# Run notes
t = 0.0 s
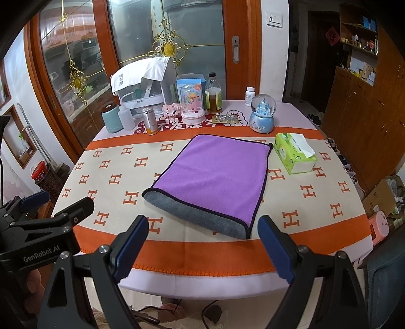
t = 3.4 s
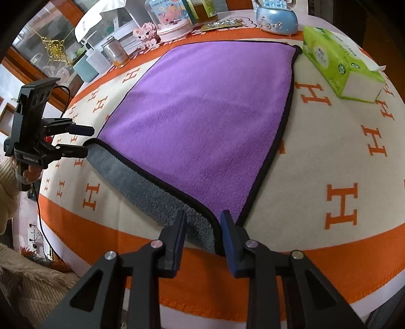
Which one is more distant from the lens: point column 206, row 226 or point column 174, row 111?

point column 174, row 111

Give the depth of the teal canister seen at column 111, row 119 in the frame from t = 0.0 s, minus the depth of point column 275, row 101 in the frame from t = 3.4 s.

47.3 cm

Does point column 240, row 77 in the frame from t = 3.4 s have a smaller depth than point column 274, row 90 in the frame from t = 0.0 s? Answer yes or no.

yes

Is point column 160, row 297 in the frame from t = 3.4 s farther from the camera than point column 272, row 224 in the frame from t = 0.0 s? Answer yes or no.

yes

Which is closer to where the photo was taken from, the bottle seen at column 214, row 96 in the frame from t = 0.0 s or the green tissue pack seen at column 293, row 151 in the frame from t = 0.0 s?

the green tissue pack

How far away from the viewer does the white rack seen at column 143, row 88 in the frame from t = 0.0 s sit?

about 63.4 cm

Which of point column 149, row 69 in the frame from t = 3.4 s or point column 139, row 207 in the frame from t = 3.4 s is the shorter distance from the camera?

point column 139, row 207 in the frame from t = 3.4 s

